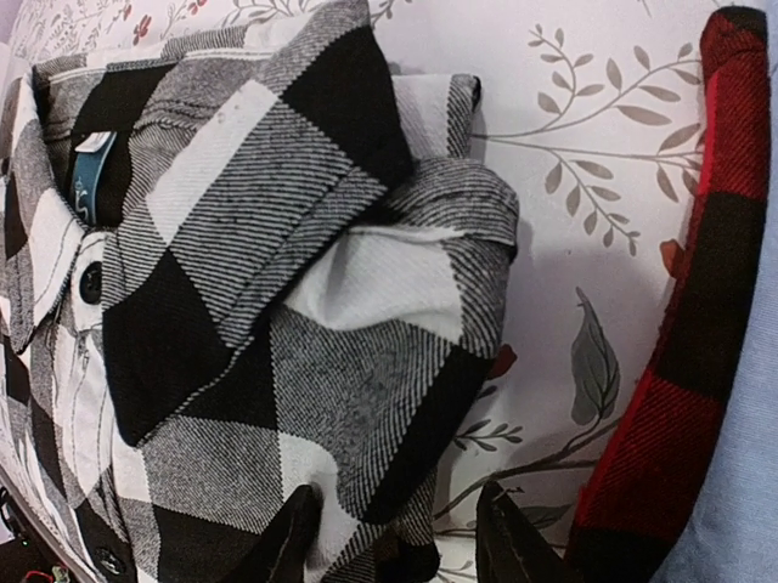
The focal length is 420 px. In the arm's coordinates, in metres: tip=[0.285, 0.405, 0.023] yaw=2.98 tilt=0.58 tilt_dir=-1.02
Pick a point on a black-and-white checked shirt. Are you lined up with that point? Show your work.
Black-and-white checked shirt: at (247, 361)
Going straight down, the gripper lands at: (396, 501)
Gap right in the image ≈ -0.023 m
Gap up in the image ≈ 0.038 m
Image right, in the arm's axes = (cos(yaw), sin(yaw)) = (cos(2.98), sin(2.98)) = (-0.987, 0.161)
Image up, in the arm's axes = (-sin(yaw), cos(yaw)) = (-0.161, -0.987)
Move = gap right × image right + gap up × image up = -0.023 × (-0.987, 0.161) + 0.038 × (-0.161, -0.987) = (0.017, -0.041) m
Goal = tip + move = (0.285, 0.405) + (0.017, -0.041) = (0.302, 0.364) m
Distance to move = √(0.017² + (-0.041)²) = 0.044 m
Lined up (within 0.02 m)? 0.044 ≥ 0.02, so no
